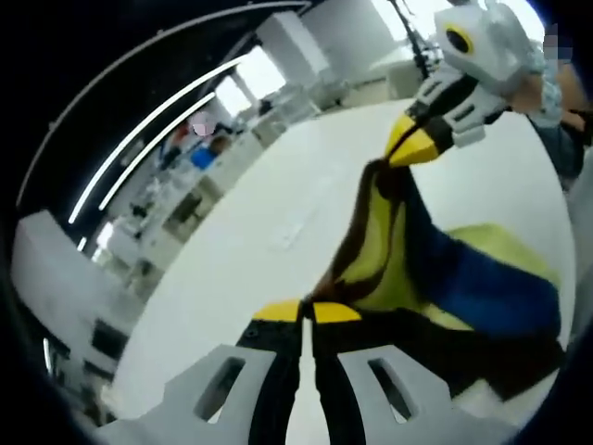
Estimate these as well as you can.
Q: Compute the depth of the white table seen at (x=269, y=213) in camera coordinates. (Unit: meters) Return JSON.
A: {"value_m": 0.568}
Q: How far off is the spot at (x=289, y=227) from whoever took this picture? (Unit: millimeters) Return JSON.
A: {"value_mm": 472}
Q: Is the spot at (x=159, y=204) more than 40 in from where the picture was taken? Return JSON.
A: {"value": true}
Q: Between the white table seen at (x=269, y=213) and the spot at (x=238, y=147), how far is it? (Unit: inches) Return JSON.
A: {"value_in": 74.5}
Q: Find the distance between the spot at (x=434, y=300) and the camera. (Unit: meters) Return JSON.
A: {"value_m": 0.186}
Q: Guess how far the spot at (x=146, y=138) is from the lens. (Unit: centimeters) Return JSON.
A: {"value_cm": 394.5}
